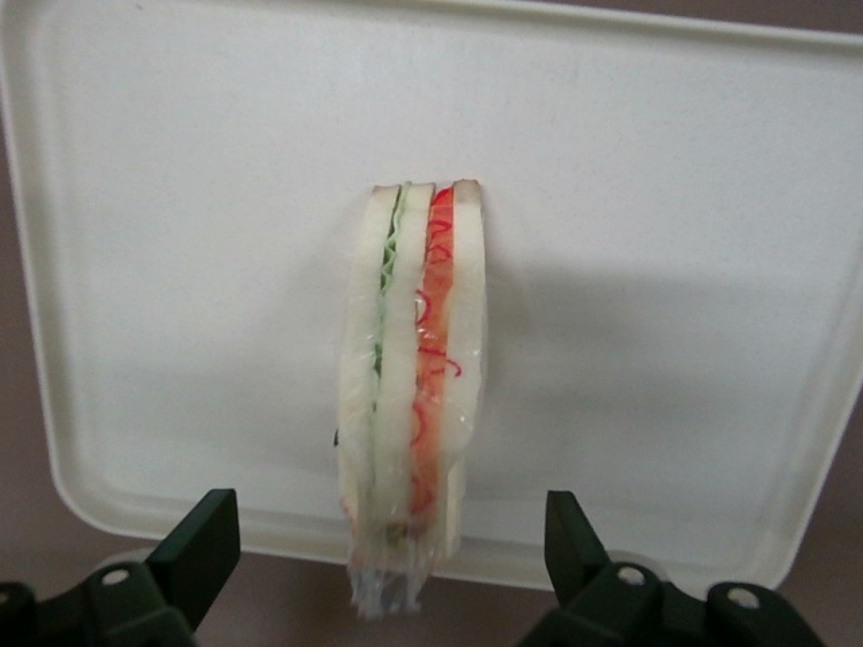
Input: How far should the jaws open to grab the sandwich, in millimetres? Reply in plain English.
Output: The width of the sandwich is 47 mm.
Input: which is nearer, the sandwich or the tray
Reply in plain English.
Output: Comparing how far the sandwich and the tray are from the camera, the nearer is the sandwich.
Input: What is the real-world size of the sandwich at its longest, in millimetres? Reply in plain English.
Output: The maximum extent of the sandwich is roughly 167 mm.
